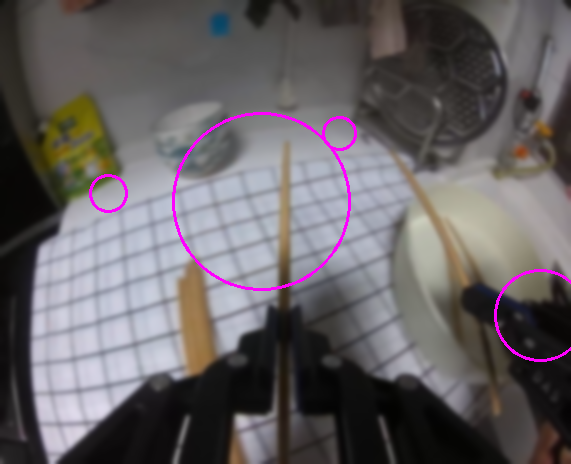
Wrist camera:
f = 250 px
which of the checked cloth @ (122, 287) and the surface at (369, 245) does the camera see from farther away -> The surface at (369, 245)
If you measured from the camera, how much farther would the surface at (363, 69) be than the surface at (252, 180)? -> 4.4 inches
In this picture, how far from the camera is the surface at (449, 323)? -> 9.0 inches
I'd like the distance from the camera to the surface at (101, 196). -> 13.7 inches
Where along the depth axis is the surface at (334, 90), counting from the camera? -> 19.3 inches
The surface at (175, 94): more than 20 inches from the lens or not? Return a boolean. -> False
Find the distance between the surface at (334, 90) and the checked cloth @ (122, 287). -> 21.7 inches
